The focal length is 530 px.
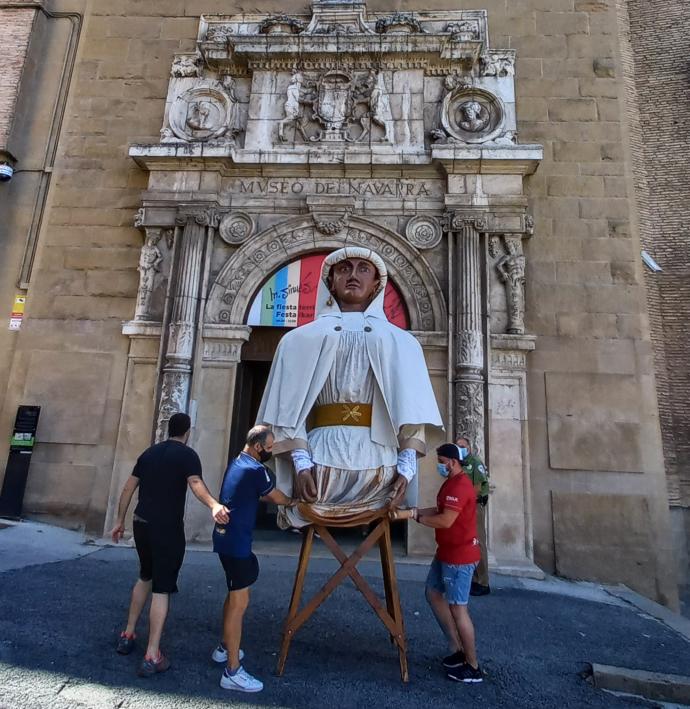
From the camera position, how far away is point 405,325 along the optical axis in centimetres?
922

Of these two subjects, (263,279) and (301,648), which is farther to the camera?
(263,279)

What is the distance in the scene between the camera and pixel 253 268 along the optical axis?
31.2ft

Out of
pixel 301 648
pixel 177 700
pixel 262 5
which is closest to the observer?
pixel 177 700

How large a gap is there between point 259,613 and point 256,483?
210 cm

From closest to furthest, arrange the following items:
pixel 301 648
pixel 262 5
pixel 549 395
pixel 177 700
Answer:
pixel 177 700
pixel 301 648
pixel 549 395
pixel 262 5

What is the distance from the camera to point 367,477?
371 cm

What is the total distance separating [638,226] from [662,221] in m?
1.78

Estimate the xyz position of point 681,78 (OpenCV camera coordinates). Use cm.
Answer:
(746, -612, 1167)

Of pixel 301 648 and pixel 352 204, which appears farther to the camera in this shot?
pixel 352 204

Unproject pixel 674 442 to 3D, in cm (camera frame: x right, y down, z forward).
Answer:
(617, 165, 986)

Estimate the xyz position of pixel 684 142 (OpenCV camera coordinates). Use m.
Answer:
(7.26, -4.53, 11.25)

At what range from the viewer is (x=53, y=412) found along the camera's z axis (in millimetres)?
9414

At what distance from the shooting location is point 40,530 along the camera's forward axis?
846 cm

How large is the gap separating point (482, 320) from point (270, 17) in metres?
7.41

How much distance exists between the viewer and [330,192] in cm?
973

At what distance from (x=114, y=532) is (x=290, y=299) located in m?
5.95

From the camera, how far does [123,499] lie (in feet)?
13.7

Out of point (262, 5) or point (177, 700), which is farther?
point (262, 5)

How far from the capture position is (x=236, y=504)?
11.7 feet

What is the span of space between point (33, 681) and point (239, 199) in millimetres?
8155

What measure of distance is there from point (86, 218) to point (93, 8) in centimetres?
504

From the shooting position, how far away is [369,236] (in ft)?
31.2
